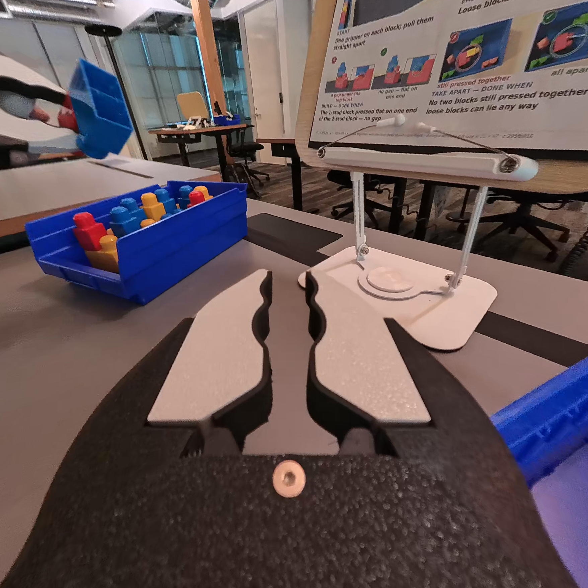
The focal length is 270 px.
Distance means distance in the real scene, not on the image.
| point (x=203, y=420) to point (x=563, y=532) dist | 0.227 metres |
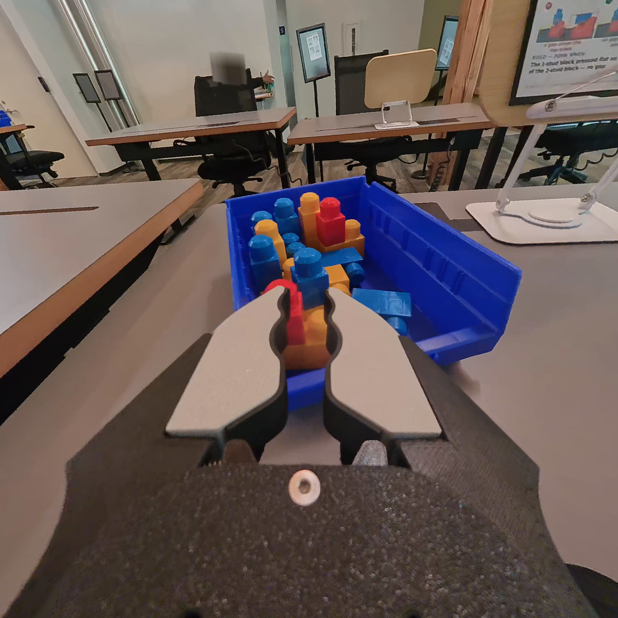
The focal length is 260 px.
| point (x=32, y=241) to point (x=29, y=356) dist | 0.243 metres |
